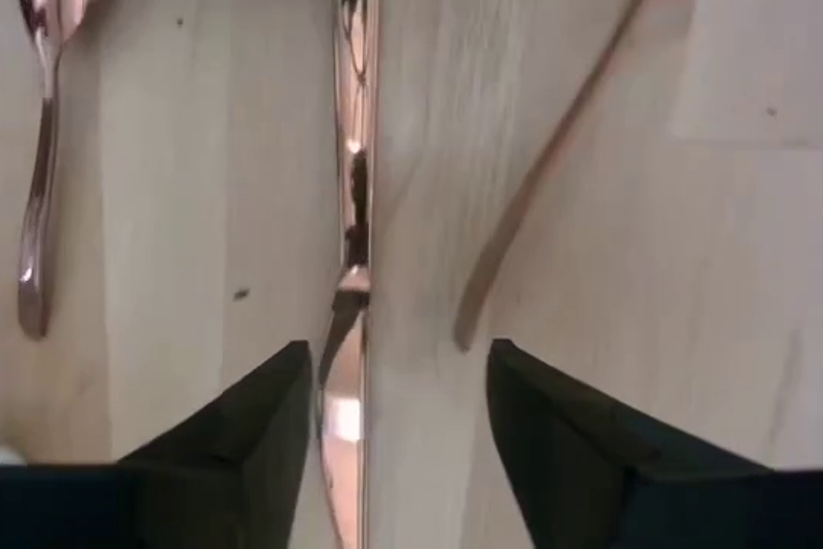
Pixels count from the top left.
lateral correction for the spoon @ x=48, y=32	11.6 cm to the left
fingertip advance needed to reach the spoon @ x=48, y=32	9.5 cm
Up/down (gripper camera) from the gripper's centerline to the spoon @ x=48, y=32	Up
